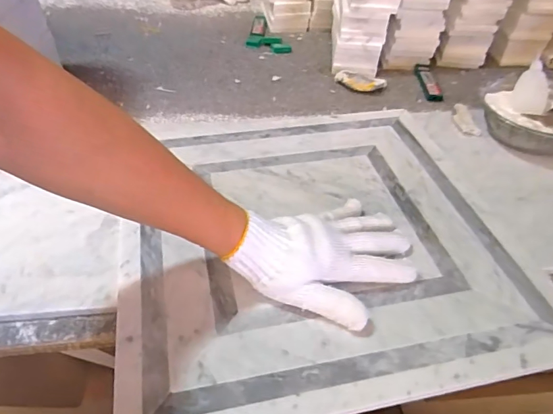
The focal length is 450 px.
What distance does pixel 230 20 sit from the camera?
93.5cm

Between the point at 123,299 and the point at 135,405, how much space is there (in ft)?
0.316

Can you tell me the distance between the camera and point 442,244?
0.460 m

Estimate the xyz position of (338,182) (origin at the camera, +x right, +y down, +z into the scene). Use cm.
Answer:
(7.3, -2.9, 52.5)

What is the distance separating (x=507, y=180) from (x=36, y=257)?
0.541 metres

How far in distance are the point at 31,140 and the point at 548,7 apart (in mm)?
840

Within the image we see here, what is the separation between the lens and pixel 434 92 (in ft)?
2.368

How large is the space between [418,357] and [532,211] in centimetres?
26.5

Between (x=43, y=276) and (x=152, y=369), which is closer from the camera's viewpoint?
(x=152, y=369)

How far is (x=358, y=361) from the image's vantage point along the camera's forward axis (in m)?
0.358

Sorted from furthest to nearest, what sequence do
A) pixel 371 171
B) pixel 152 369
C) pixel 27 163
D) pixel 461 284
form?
pixel 371 171 > pixel 461 284 > pixel 152 369 > pixel 27 163

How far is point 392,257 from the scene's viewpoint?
0.422 m

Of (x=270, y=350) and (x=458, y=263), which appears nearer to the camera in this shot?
(x=270, y=350)

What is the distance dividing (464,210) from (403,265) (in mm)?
139

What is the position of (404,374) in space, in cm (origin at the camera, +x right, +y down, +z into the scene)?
(10.0, 13.1, 34.9)

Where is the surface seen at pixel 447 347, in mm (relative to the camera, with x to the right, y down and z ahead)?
(142, 117, 371)

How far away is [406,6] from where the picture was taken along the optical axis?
73.2 cm

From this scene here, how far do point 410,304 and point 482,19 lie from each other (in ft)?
1.942

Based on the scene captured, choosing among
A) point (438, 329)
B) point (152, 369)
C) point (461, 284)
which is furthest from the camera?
point (461, 284)

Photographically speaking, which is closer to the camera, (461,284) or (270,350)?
(270,350)

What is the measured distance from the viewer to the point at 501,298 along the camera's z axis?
41.0cm

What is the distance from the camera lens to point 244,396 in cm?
33.3

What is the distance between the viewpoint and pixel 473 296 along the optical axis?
0.412m
